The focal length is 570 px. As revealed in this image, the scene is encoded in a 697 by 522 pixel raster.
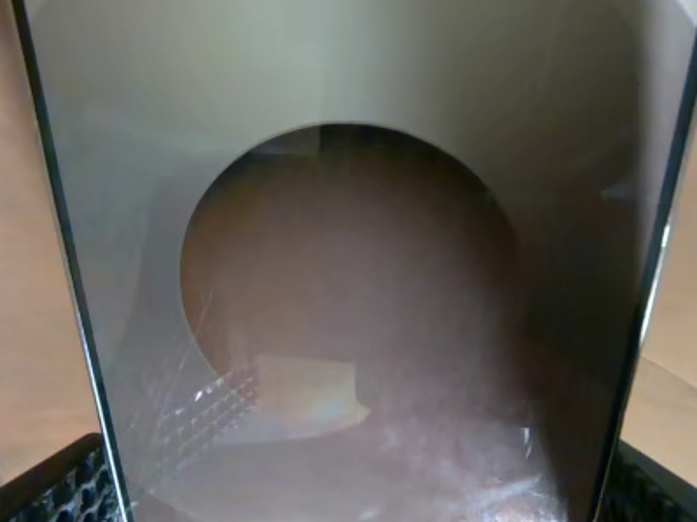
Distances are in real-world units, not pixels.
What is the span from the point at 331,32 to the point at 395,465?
63 mm

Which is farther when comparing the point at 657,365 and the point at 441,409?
the point at 657,365

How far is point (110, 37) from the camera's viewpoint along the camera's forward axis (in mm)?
68

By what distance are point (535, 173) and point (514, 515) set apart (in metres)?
0.055

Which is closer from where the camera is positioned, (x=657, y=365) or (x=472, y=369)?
(x=472, y=369)

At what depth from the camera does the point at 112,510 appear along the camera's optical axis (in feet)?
0.304

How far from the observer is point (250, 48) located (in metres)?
0.068

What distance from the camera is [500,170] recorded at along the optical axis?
0.071 meters

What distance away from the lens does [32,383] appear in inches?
8.68

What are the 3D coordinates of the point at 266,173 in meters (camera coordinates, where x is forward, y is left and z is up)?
(0.074, 0.011, 0.011)

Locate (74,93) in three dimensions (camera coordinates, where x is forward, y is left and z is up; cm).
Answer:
(7.1, 3.4, 2.1)

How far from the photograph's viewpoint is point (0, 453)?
0.227m

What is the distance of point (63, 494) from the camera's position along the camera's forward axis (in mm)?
80

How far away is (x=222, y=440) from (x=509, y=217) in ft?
0.178

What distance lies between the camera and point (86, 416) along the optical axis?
25.9cm

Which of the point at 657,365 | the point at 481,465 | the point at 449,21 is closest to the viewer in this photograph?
the point at 449,21

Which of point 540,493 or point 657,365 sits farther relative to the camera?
point 657,365

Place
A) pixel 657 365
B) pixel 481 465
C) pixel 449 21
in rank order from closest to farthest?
1. pixel 449 21
2. pixel 481 465
3. pixel 657 365

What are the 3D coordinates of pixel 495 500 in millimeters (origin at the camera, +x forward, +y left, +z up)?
(89, -23, -38)

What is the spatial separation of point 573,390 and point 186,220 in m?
0.060

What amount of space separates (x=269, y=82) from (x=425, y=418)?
0.171 feet

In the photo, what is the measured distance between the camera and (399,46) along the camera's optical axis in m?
0.067

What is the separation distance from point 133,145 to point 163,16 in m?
0.016
